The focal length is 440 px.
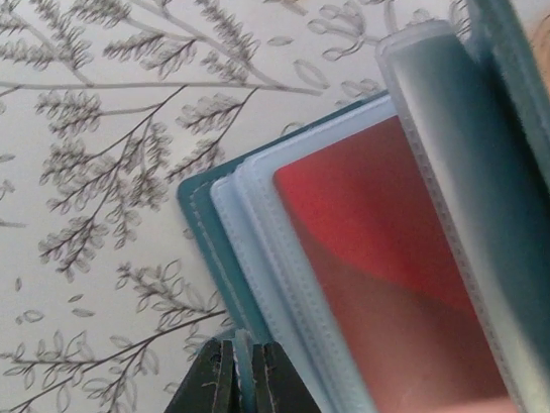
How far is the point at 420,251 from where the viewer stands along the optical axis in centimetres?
11.4

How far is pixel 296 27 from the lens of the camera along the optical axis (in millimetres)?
126

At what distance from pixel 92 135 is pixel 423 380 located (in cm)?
11.1

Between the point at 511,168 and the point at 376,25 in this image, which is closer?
the point at 511,168

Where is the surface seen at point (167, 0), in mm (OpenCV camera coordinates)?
(-32, -60, 124)

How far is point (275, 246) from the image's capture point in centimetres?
11.4

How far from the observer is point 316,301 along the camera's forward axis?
11.5cm

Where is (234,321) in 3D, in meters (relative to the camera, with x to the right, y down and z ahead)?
(-0.011, 0.031, 0.118)

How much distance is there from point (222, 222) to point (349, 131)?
0.134 ft

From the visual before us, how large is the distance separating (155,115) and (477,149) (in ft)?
0.271

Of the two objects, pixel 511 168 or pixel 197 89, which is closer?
pixel 511 168

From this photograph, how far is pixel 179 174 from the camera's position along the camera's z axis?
121 millimetres

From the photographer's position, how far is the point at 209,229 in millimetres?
118

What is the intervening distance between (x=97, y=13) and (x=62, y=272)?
75mm

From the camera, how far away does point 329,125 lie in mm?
116

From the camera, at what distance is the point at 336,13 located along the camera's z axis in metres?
0.128

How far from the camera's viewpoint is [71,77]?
121 millimetres

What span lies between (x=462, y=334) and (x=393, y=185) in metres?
0.042

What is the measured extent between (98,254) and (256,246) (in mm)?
44

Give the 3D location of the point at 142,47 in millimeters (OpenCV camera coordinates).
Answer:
(-38, -46, 123)
